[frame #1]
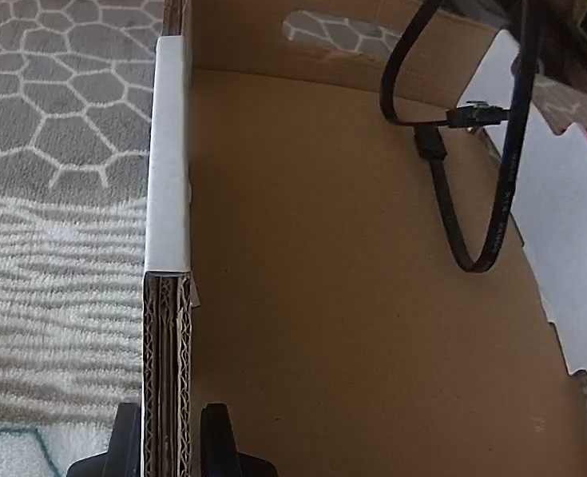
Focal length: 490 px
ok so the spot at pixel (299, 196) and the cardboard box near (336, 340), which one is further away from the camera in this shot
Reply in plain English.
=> Comparing the spot at pixel (299, 196) with the cardboard box near (336, 340), the object at greater depth is the spot at pixel (299, 196).
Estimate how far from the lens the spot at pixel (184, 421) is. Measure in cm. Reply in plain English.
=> The photo places the spot at pixel (184, 421) at a depth of 8.3cm.
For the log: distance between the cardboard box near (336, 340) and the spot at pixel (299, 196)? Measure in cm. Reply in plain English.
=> Straight-line distance, the cardboard box near (336, 340) to the spot at pixel (299, 196): 6.3cm.
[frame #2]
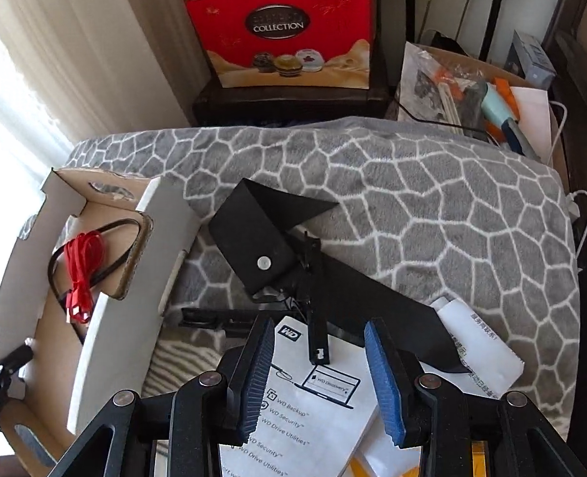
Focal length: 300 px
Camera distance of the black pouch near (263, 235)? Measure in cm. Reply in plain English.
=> The camera's distance to the black pouch near (263, 235) comes out to 19.4cm.
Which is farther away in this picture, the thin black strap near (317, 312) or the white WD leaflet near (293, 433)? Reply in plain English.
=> As for the thin black strap near (317, 312) and the white WD leaflet near (293, 433), the farther away is the thin black strap.
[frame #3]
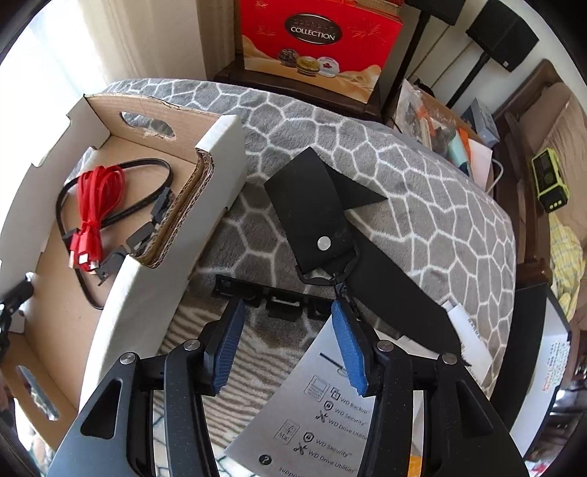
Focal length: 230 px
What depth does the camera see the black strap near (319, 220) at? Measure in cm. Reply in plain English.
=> From where the picture was taken, the black strap near (319, 220) is about 13.4cm away.
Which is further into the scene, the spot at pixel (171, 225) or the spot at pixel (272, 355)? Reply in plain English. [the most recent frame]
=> Between the spot at pixel (171, 225) and the spot at pixel (272, 355), the more distant from the lens is the spot at pixel (272, 355).
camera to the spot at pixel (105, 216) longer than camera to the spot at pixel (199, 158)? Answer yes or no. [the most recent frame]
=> yes
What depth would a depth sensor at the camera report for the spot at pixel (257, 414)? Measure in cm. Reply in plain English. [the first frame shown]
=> The camera is separated from the spot at pixel (257, 414) by 14.0cm.
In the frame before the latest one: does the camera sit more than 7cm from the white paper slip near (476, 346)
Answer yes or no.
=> yes
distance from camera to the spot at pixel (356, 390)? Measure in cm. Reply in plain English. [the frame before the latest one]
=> Seen from the camera, the spot at pixel (356, 390) lies at a depth of 13.2cm.
